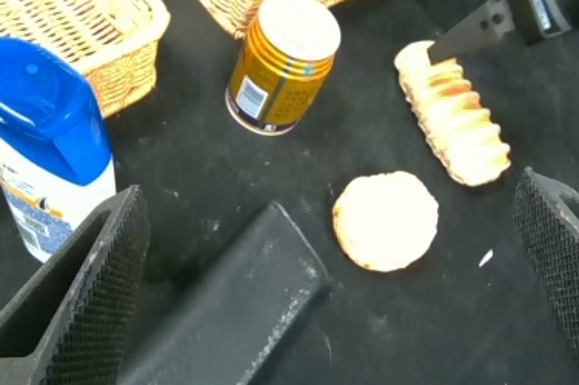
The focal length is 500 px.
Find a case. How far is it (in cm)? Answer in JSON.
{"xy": [214, 338], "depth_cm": 28.9}
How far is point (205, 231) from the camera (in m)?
0.350
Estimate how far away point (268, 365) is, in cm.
32.7
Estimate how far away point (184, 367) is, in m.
0.277
